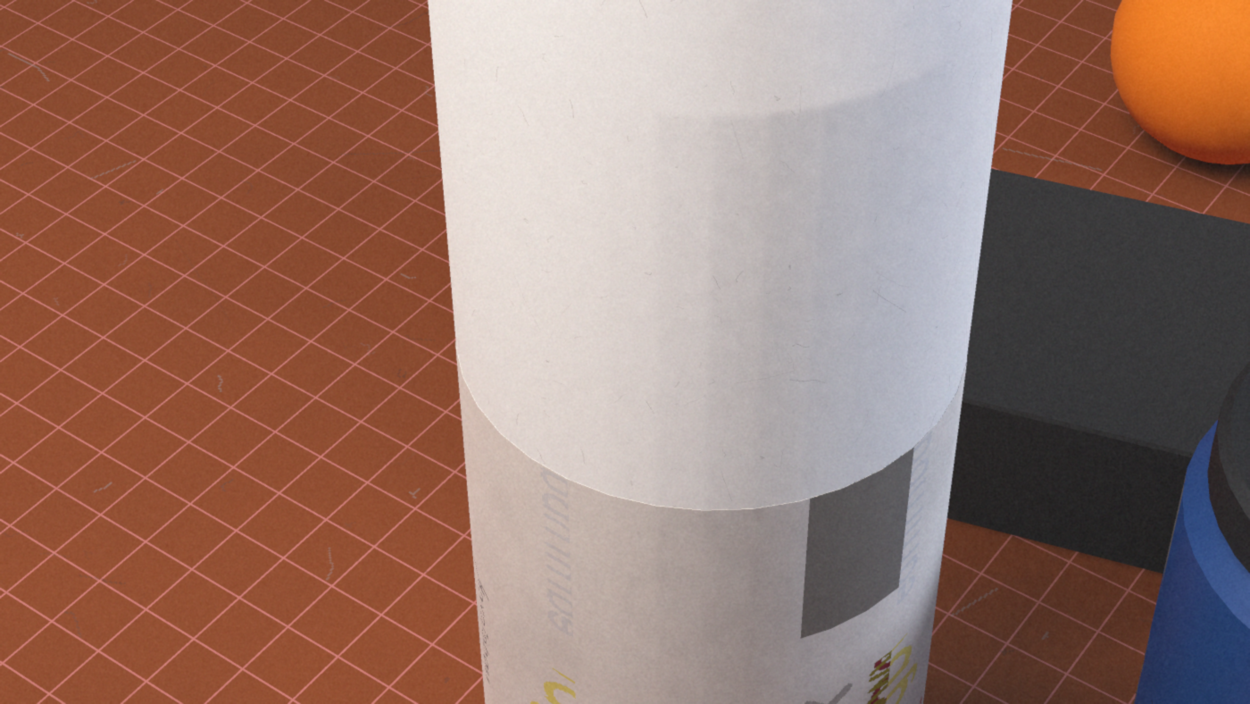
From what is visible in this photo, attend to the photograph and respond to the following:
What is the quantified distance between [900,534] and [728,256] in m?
0.080

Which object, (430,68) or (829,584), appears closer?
(829,584)

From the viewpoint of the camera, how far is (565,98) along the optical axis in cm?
30.9

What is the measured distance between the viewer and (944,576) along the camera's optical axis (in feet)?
1.807

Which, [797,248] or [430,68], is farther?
[430,68]

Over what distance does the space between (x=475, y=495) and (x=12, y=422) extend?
0.240 metres

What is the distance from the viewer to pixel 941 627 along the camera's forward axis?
0.539m

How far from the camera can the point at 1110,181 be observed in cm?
66.4

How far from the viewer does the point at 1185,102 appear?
63.6cm

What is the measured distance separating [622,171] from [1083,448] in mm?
249

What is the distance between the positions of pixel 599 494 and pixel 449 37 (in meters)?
0.080

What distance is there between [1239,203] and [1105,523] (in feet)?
0.501

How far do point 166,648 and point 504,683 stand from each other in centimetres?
14.6

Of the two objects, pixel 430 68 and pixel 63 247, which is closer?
pixel 63 247

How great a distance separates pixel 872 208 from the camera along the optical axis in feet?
1.053

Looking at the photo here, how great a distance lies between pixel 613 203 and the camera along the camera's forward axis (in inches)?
12.49

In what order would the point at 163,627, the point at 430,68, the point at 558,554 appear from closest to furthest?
the point at 558,554 < the point at 163,627 < the point at 430,68

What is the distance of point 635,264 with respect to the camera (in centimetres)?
32.4

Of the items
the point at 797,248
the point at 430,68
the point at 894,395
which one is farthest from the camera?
the point at 430,68

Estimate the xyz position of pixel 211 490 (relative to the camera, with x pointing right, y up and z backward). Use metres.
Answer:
(-0.106, -0.035, -0.574)

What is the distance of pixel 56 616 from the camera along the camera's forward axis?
0.544 metres

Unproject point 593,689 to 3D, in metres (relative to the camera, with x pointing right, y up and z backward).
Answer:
(-0.006, -0.059, -0.394)

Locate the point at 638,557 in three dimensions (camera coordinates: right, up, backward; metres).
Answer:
(0.002, -0.034, -0.366)
